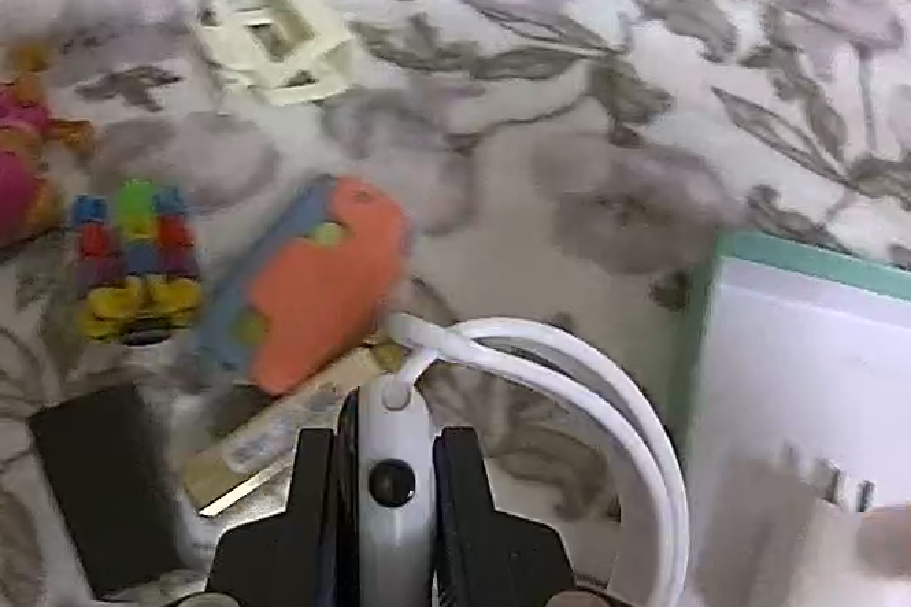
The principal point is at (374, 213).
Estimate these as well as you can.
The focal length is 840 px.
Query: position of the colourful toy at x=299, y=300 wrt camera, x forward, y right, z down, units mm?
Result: (241, -22, 18)
